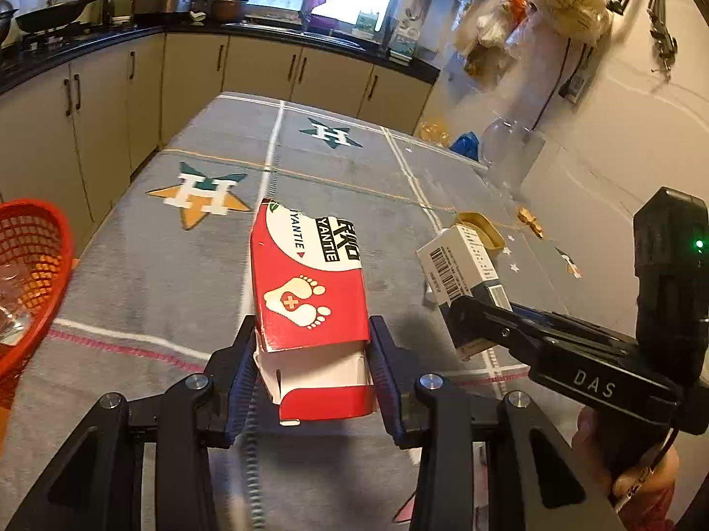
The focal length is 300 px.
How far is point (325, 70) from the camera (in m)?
1.313
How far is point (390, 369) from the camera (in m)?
0.084
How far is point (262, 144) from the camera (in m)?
0.384
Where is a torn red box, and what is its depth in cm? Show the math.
Position in the image: (307, 274)
Opposite edges: (256, 314), (365, 304)
Apparent size = sqrt((365 - 256)^2 + (314 - 304)^2) = 109 px
Physical size: about 4.1 cm
Distance = focal length * physical size / apparent size = 300 * 4.1 / 109 = 11.3 cm
